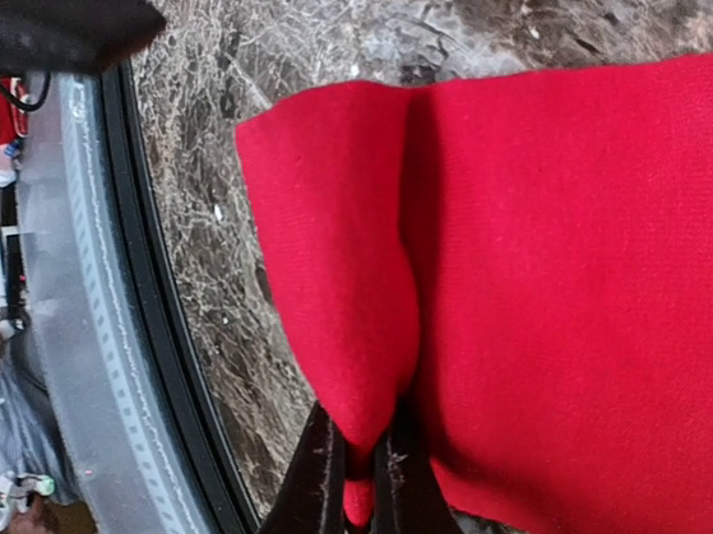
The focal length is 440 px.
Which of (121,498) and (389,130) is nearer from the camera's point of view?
(389,130)

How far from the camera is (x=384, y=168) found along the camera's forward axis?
67 millimetres

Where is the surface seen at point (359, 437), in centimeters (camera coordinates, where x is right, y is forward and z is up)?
(0.0, 6.9, -2.9)

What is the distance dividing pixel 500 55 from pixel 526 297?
0.135 feet

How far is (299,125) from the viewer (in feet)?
0.21

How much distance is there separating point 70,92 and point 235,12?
20.2 cm

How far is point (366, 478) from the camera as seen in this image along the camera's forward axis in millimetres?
72

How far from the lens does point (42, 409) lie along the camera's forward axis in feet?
2.25

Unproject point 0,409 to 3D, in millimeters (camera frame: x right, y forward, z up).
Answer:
(-709, 639, -284)

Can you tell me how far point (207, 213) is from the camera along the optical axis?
0.437 feet

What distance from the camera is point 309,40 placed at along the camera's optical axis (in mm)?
95

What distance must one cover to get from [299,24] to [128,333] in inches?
6.49

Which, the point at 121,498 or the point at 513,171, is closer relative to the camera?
the point at 513,171

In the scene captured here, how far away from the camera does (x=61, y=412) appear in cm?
43.2

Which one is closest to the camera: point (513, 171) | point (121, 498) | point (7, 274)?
point (513, 171)

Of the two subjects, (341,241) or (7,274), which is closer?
(341,241)

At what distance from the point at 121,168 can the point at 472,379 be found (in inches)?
7.26

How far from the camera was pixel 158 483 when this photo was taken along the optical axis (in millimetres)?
204

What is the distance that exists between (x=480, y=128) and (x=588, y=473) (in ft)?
0.19

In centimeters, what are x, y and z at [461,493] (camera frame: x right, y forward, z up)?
(2.1, 7.7, -4.5)

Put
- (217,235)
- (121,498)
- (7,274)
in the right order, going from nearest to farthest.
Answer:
(217,235), (121,498), (7,274)

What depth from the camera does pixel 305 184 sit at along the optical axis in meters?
0.07
